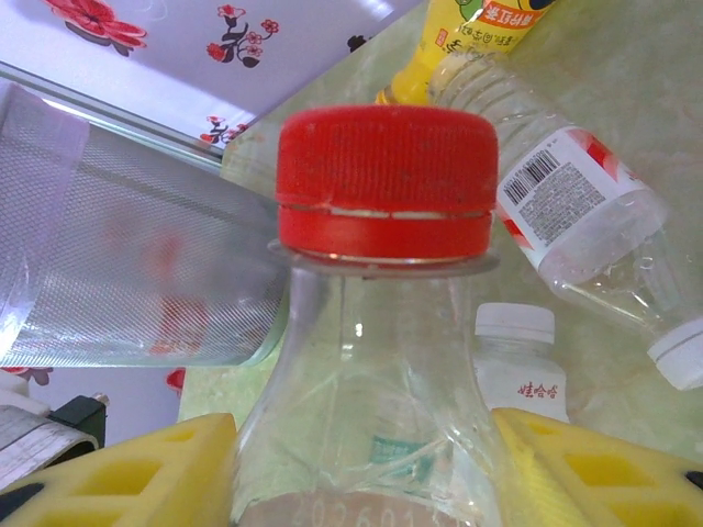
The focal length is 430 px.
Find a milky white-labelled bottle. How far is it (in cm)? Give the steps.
Location: (584, 220)
Endpoints: (533, 265), (625, 167)
Apparent size = √((625 - 533)² + (265 - 167)²) = 134 px
Physical size ≈ 5.8 cm
Distance from the camera = focal length × physical size / apparent size = 430 × 5.8 / 134 = 18.6 cm
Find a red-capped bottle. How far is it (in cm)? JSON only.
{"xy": [369, 433], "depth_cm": 7.5}
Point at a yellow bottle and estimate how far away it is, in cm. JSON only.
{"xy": [457, 24], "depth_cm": 27.8}
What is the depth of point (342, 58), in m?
0.525
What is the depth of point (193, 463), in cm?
7.1
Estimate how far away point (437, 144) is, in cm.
6.8
